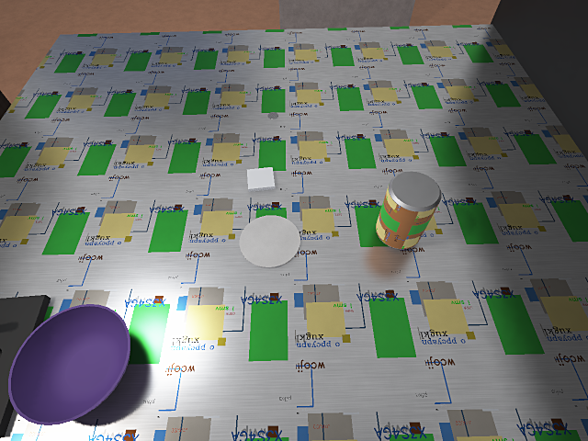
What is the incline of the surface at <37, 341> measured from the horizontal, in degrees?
67
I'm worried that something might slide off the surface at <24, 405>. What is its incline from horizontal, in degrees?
68
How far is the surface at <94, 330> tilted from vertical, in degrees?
48
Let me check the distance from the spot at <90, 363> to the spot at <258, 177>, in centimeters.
38.4
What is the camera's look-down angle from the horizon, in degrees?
55
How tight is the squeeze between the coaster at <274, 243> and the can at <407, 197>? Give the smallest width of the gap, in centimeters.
12.6
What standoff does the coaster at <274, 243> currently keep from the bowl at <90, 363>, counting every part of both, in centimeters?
18.9
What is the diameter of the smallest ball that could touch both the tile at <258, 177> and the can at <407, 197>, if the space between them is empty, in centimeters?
19.1
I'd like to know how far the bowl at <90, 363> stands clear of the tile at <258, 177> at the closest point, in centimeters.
28.9
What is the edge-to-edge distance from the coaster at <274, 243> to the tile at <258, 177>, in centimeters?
6.0
